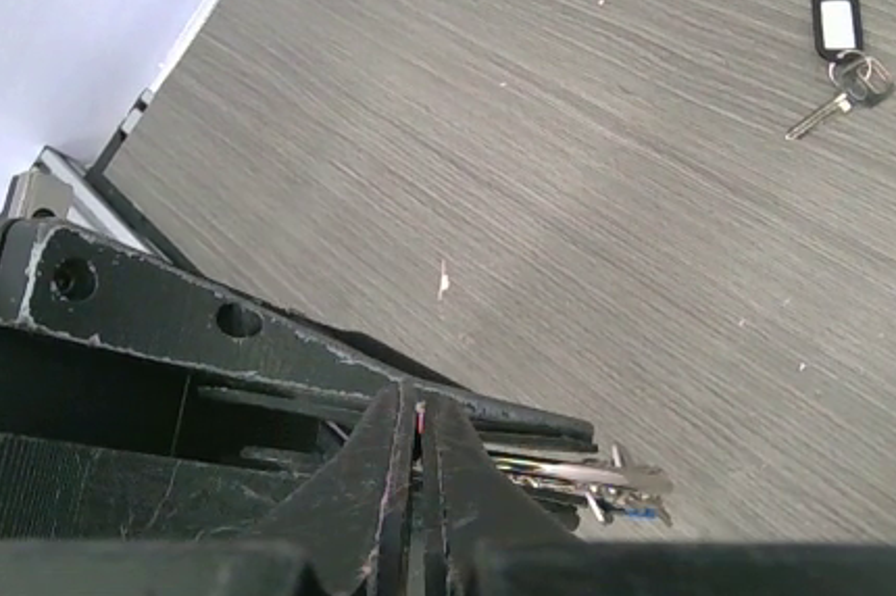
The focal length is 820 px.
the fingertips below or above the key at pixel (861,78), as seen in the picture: below
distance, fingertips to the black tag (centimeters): 35.7
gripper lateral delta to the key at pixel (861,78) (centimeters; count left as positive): -20.9
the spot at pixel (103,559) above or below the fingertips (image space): below
